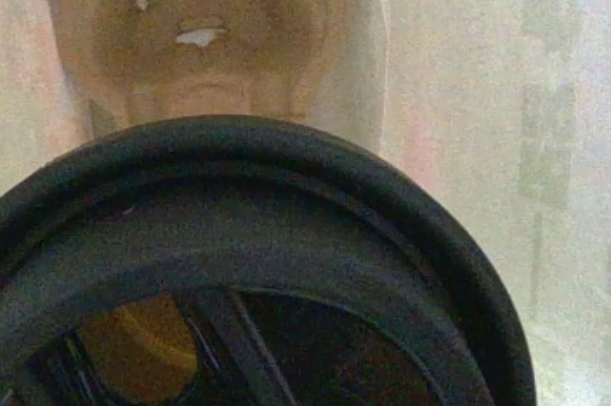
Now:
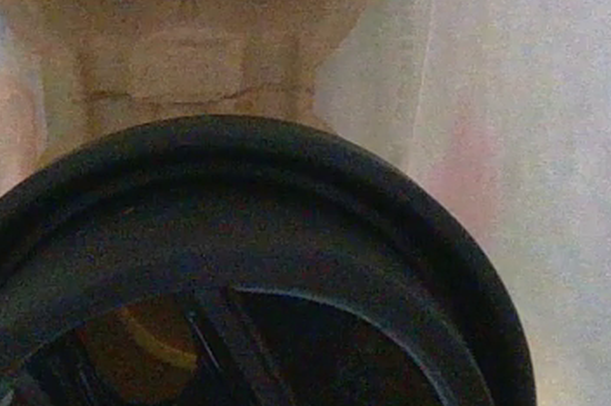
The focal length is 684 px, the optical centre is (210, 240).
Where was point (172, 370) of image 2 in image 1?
moved
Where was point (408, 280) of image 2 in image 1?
on the gripper
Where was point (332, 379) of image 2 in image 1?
moved
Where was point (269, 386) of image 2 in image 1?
moved
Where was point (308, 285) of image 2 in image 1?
moved
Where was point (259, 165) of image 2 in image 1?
moved
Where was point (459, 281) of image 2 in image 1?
on the gripper
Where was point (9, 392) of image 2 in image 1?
on the gripper
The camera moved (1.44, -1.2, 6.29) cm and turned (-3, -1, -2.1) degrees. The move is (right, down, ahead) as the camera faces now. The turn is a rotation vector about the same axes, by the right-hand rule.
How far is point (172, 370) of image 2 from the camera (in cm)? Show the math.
Same point in image 1: it moved, so can't triangulate
Depth ≈ 8.8 cm
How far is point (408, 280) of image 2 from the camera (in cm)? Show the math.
Same point in image 1: it moves with the camera, so can't triangulate
Depth ≈ 8.5 cm
